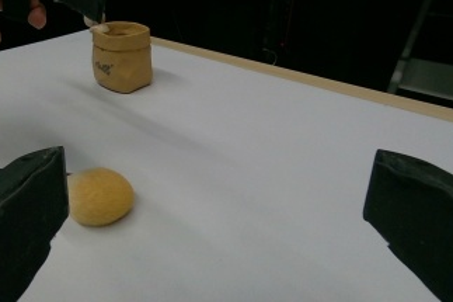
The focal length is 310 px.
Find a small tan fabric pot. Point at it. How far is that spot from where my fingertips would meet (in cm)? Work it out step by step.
Where the fingertips would meet: at (208, 151), depth ≈ 11.2 cm
Small tan fabric pot: at (122, 52), depth ≈ 38.4 cm
Forward = object depth - fingertip depth = 38.4 - 11.2 = 27.2 cm
Right of the fingertips ≈ -8.7 cm
Down from the fingertips ≈ -10.8 cm
Straight-line distance = √(forward² + right² + down²) = √(27.2² + (-8.7)² + (-10.8)²) = 30.5 cm
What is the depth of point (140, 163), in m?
0.287
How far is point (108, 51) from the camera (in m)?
0.386
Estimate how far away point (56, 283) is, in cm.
18.8
